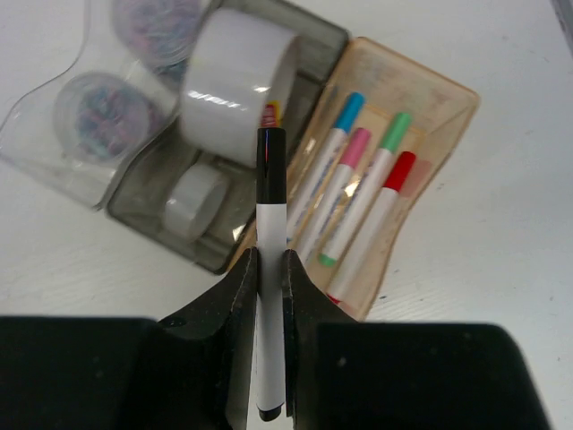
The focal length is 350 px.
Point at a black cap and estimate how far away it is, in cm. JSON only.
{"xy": [271, 148], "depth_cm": 13.1}
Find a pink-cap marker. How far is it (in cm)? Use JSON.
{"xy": [353, 154], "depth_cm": 25.3}
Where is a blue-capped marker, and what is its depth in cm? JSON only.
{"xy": [297, 208], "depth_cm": 25.0}
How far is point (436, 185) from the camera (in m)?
0.259
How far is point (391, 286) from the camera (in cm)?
25.7
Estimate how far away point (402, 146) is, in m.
0.261
